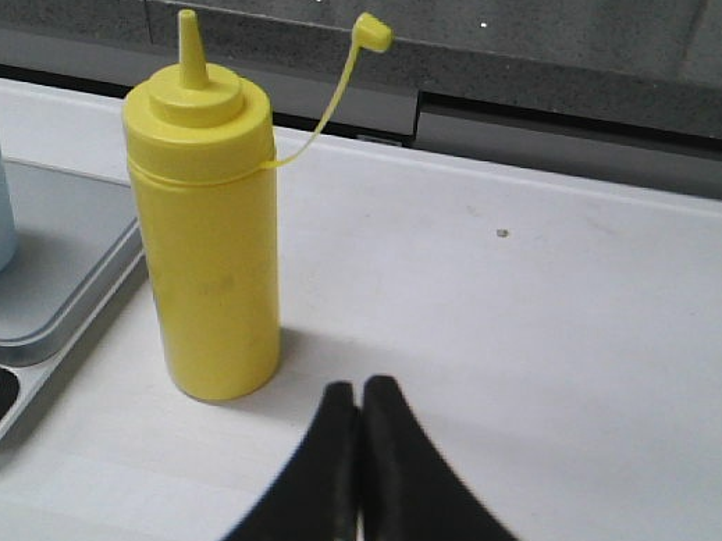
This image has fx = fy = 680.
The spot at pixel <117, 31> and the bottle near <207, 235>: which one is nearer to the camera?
It looks like the bottle near <207, 235> is nearer.

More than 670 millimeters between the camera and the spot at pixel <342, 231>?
No.

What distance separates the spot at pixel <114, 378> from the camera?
About 37.3 centimeters from the camera.

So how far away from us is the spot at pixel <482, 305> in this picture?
It's 43.6 centimeters away.

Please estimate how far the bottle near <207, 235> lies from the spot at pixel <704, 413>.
They're about 28.8 centimeters apart.

